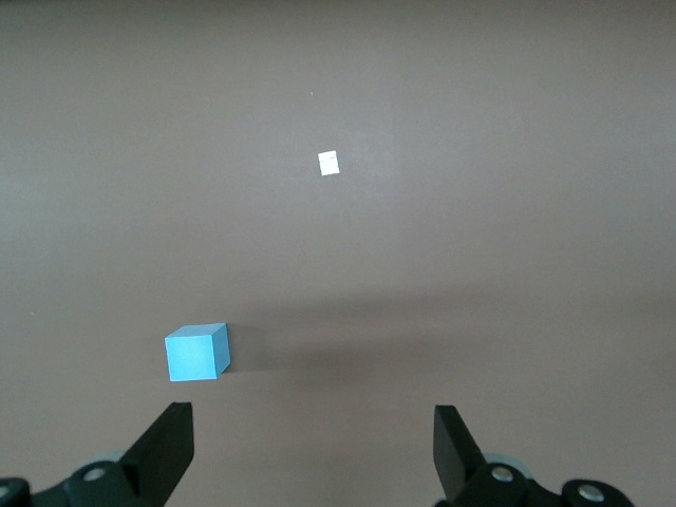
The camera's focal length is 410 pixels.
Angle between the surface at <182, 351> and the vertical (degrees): 85
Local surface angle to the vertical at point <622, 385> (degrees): 90
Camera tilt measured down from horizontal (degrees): 82
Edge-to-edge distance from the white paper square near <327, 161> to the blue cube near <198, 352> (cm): 24.1
